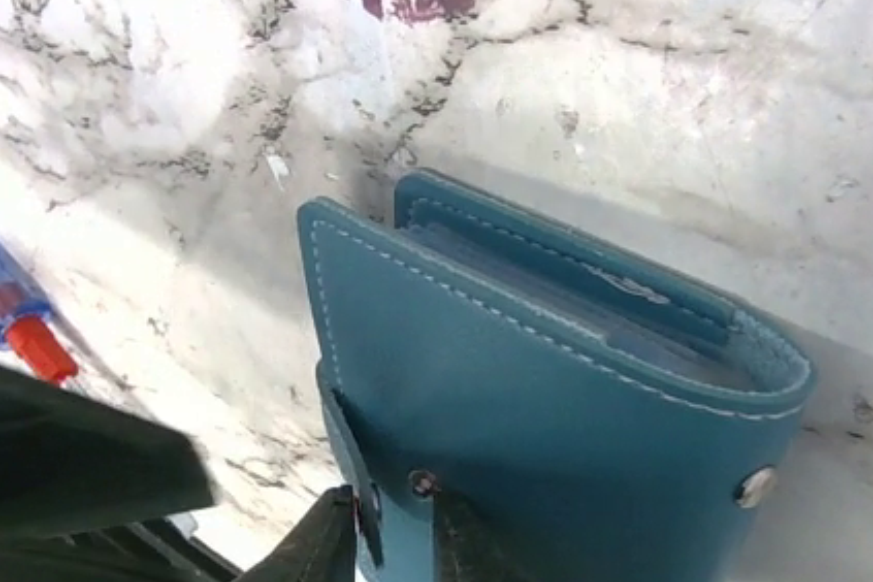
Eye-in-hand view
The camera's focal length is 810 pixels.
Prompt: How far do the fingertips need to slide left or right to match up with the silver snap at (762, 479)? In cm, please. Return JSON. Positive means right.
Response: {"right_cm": 4.8}

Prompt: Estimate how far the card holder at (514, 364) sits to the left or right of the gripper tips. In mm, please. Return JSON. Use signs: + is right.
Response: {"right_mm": 18}

